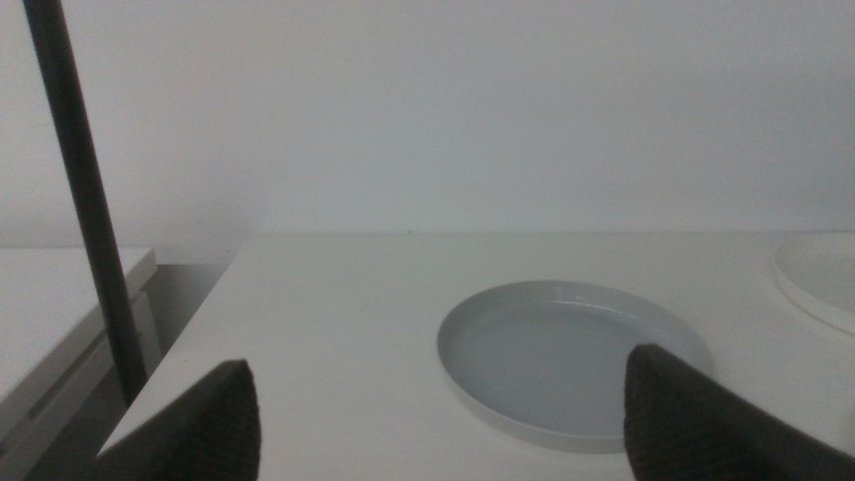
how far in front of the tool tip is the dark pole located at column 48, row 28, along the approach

26.9 cm

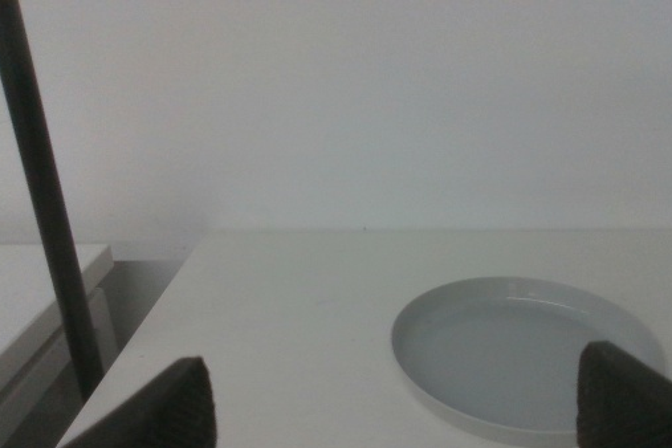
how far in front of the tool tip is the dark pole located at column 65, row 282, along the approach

28.3 cm

